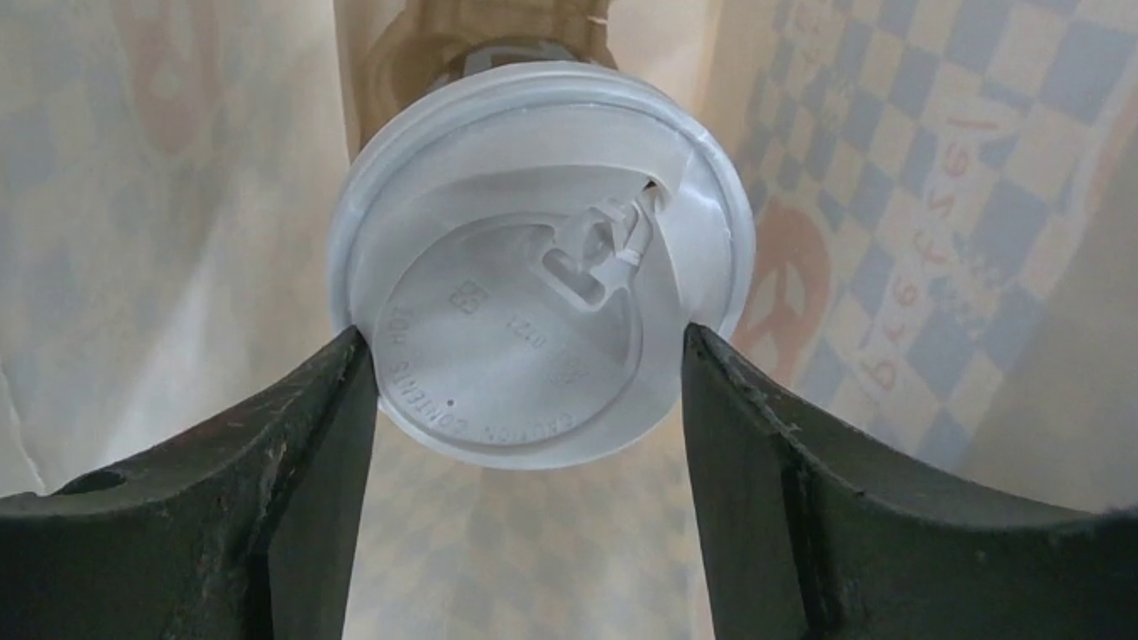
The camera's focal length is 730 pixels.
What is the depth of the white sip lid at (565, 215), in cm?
14.0
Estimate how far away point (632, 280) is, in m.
0.137
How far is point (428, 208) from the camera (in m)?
0.127
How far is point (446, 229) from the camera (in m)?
0.129
